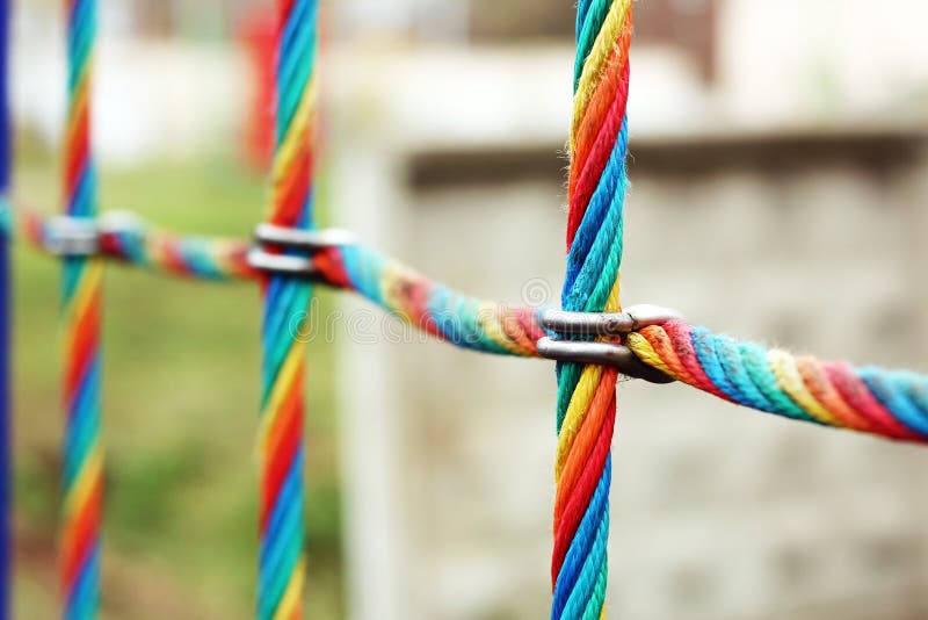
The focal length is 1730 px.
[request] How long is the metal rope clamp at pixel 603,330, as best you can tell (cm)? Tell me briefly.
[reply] I'd put the metal rope clamp at pixel 603,330 at 4.3 centimetres.
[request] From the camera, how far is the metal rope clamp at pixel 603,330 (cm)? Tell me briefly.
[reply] About 52.2 centimetres.
